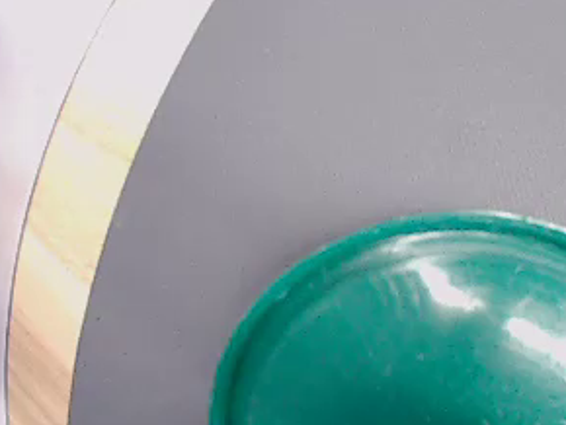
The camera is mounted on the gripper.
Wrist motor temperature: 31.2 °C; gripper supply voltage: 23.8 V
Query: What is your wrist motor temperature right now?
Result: My wrist motor temperature is 31.2 °C.
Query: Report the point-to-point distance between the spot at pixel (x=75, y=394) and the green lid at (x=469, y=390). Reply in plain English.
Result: Just about 9.1 cm.
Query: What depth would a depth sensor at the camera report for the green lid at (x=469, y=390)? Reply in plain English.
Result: The green lid at (x=469, y=390) sits about 7.8 cm away.
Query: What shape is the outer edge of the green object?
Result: Its outer edge is rounded.
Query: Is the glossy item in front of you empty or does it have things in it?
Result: The part of it that I can see is empty.
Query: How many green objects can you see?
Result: I can see one green object.
